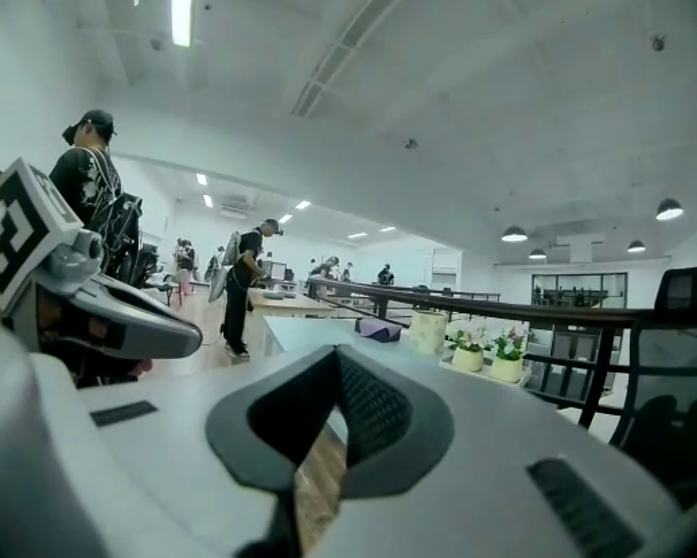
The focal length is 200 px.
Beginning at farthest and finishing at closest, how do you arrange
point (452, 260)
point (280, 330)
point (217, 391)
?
point (452, 260)
point (280, 330)
point (217, 391)

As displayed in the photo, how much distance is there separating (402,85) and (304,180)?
1845 millimetres

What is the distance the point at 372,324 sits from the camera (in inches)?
44.66

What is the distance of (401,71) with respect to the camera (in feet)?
5.325

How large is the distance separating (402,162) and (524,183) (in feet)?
8.454

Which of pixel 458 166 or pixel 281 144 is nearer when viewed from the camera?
pixel 281 144

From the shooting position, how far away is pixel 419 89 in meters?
1.824

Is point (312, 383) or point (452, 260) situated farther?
point (452, 260)

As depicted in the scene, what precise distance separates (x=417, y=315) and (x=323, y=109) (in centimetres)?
305.6

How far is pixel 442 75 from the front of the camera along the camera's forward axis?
1.558 metres

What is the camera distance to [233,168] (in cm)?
208.6

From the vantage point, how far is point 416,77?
1.661m

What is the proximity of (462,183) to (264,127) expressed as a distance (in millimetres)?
3794

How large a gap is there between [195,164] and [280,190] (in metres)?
1.138

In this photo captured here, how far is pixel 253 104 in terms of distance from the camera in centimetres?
206.8

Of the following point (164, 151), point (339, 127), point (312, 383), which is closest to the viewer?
point (312, 383)

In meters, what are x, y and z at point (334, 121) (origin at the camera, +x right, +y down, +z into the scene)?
(-0.213, -2.463, 2.605)

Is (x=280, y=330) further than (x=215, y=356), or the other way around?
(x=215, y=356)

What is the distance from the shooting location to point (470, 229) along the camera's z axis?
4378 mm

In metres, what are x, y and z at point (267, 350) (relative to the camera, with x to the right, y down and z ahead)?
(-0.508, 0.461, 1.220)

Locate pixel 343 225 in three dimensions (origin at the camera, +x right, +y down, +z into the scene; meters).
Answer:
(-0.124, -1.438, 5.277)

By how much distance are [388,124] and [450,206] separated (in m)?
2.249

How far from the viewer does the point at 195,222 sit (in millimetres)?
4728
